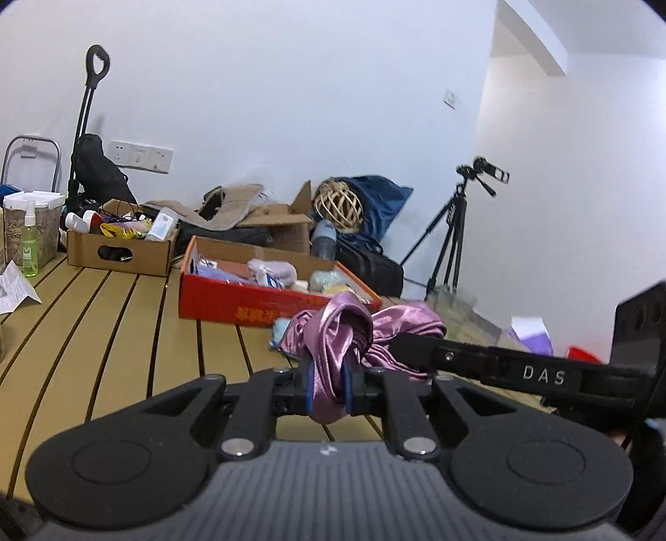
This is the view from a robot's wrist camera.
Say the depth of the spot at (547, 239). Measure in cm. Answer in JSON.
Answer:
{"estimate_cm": 186.2}
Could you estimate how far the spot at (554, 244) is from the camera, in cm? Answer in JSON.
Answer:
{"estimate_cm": 181.7}
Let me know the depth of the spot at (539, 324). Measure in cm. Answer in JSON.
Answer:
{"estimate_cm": 58.7}
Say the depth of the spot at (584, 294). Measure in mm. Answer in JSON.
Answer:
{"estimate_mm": 1593}
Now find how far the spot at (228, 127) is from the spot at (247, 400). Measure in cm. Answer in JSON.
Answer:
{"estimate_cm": 115.0}
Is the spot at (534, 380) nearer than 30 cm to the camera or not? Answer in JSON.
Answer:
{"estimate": true}
